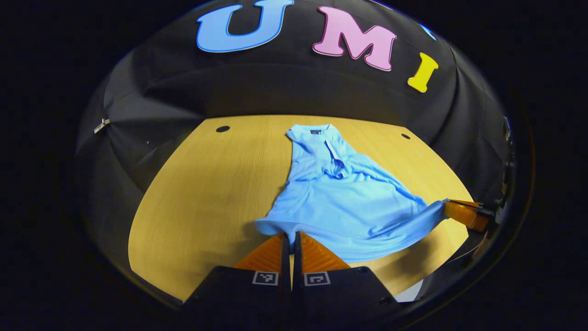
From the camera's viewpoint, the farther of the surface at (377, 96) and the surface at (344, 158) is the surface at (377, 96).
Seen from the camera, of the surface at (200, 126) and the surface at (301, 62) the further one is the surface at (200, 126).
Between the surface at (200, 126) and the surface at (250, 81), the distance is 30.7 cm.
The photo places the surface at (250, 81) at a depth of 43.0 cm.
Between the surface at (345, 226) and the surface at (204, 73), the lens is nearest to the surface at (345, 226).
The straight-line distance between the surface at (344, 158) and the surface at (204, 73) is 56.9 cm.
